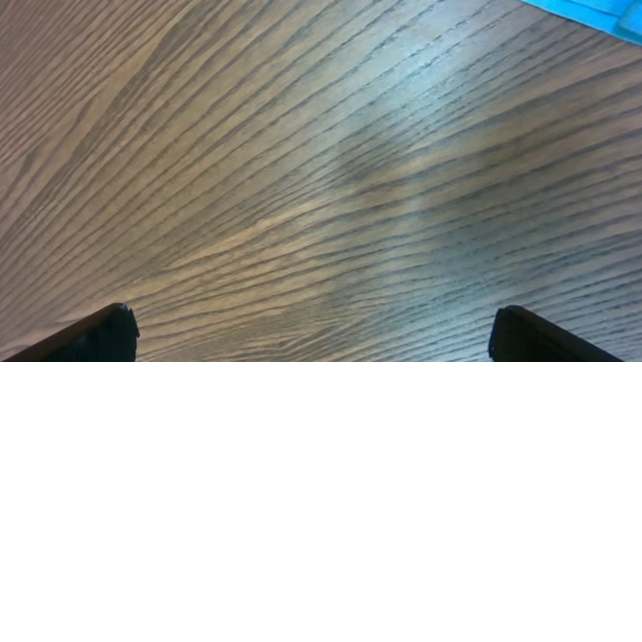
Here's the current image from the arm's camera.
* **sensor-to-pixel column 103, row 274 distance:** 28 centimetres
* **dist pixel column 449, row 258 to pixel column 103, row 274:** 24 centimetres
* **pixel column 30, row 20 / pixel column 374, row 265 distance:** 27 centimetres
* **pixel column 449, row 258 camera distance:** 19 centimetres
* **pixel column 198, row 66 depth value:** 21 centimetres
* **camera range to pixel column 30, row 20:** 25 centimetres
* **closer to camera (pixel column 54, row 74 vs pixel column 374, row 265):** Pixel column 374, row 265
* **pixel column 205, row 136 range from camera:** 22 centimetres
